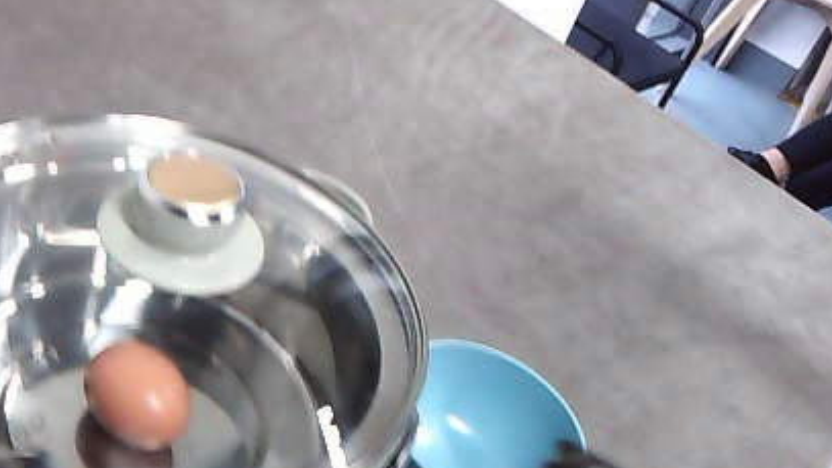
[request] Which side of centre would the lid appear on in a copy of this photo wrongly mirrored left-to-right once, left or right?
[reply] right
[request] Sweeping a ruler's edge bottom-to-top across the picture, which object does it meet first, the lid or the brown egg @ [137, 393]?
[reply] the brown egg
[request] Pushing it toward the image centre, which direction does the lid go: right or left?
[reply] right
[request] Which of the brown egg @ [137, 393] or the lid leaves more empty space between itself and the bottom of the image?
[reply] the lid
